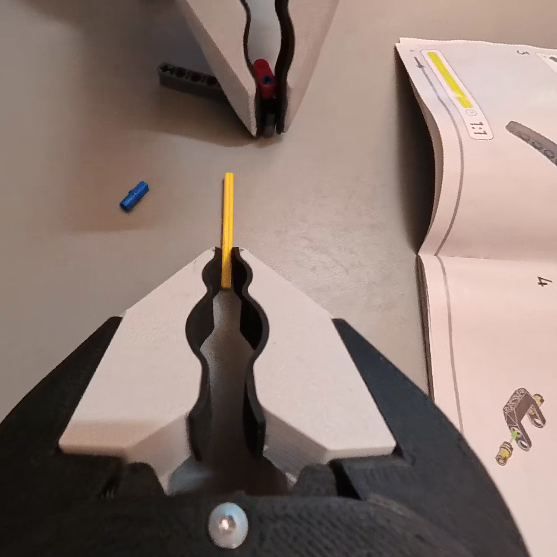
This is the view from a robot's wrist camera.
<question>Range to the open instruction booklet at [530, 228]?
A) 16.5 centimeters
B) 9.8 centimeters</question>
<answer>A</answer>
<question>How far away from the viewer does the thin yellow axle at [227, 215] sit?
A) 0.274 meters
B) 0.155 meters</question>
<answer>B</answer>
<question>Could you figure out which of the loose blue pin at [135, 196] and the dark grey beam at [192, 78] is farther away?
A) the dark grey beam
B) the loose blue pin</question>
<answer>A</answer>
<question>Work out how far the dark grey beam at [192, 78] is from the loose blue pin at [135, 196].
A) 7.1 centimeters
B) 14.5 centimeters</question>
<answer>A</answer>
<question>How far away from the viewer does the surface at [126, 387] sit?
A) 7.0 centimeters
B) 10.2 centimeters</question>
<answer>A</answer>
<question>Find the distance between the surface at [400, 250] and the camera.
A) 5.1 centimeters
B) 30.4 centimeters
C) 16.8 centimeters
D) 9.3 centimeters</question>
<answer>C</answer>
